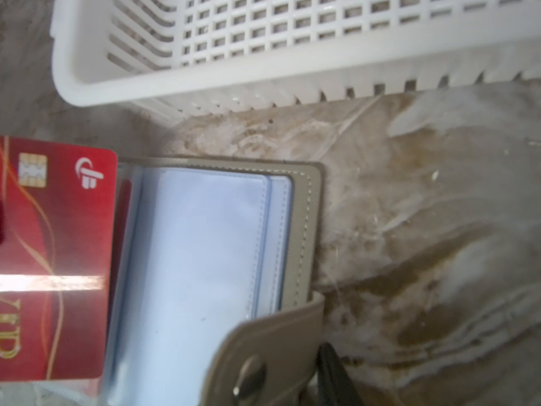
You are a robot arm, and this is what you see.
**Would the red VIP card located at (23, 298) mostly fit inside a crop of the image's left half?**
Yes.

**Looking through the wrist camera, on which side of the gripper would you not find the red VIP card located at (23, 298): left or right?**
Right.

